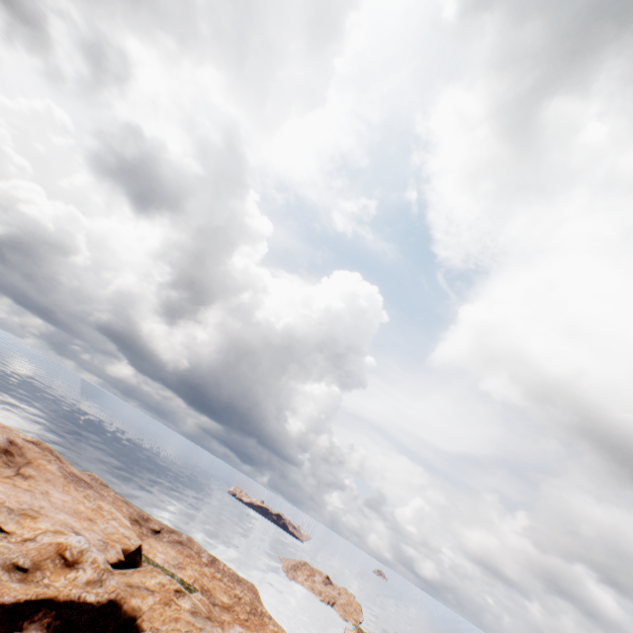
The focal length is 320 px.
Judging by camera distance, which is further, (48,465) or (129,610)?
(48,465)

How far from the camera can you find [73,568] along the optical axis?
19.8 m

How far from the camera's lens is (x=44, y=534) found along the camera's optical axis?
21.9 metres

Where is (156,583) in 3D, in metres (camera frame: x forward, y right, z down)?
(23.11, -11.66, 19.46)

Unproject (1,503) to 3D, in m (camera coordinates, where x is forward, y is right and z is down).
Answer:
(21.89, -21.79, 12.96)

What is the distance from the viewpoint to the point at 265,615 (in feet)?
132

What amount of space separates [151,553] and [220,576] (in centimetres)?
1104

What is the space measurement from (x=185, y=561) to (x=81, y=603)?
2511 centimetres

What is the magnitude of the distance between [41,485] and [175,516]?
6379 centimetres

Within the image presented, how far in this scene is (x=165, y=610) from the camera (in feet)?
69.2

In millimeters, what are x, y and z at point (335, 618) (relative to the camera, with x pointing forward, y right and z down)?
(79875, 4867, 76256)

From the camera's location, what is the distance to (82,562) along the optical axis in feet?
66.8

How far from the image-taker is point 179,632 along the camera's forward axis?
20.0 m

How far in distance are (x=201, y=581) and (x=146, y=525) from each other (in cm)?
954

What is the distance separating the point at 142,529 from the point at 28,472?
53.5ft

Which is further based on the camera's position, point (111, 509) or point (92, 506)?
point (111, 509)

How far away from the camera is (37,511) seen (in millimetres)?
23672

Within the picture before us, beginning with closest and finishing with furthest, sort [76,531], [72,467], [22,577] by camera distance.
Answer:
1. [22,577]
2. [76,531]
3. [72,467]

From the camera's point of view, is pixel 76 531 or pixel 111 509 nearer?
pixel 76 531

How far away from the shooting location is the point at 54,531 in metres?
22.8

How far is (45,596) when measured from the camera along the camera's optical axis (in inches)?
658

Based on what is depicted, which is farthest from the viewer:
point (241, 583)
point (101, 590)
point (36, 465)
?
point (241, 583)

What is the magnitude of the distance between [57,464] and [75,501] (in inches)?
220
